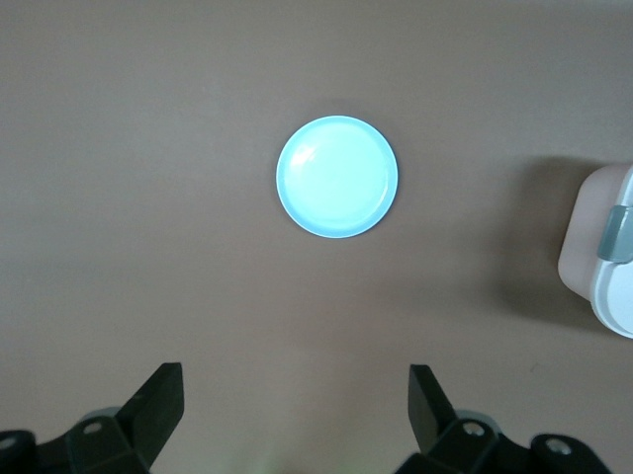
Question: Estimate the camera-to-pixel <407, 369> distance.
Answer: 646 mm

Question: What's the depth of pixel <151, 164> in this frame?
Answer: 627 mm

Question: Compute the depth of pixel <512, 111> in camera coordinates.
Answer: 571 mm

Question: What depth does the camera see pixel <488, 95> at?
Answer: 571 mm

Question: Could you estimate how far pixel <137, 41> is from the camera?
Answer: 598 mm

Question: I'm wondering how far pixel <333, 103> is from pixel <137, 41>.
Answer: 324 mm

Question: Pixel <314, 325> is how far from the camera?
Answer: 647 mm

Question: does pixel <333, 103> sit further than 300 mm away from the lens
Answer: Yes

